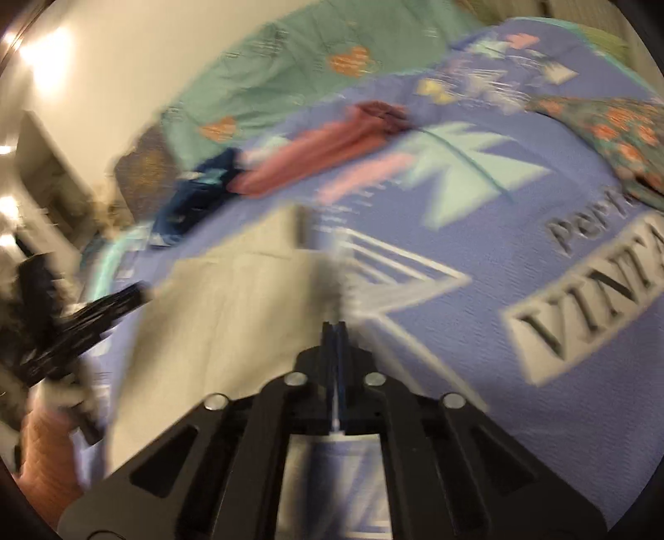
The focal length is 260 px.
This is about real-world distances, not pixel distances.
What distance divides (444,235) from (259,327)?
116 mm

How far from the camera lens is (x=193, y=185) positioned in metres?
0.398

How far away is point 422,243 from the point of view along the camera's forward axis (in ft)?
0.447

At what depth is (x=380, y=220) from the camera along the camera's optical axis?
0.167 m

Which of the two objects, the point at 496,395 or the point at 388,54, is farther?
the point at 388,54

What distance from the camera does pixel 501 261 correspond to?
0.103 metres

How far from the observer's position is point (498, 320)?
0.300 feet

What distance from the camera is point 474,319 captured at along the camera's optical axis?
98mm

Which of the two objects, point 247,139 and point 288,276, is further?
point 247,139

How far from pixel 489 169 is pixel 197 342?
0.767 feet

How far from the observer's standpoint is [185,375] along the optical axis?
14.7 cm

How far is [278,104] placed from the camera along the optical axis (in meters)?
0.830

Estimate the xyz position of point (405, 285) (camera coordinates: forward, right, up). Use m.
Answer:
(0.127, 0.038, -0.012)

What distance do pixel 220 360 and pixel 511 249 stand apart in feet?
0.571

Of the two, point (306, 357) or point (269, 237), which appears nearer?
point (306, 357)

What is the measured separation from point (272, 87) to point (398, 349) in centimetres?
102.6

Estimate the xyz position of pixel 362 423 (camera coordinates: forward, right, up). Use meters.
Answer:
(0.067, 0.009, -0.049)
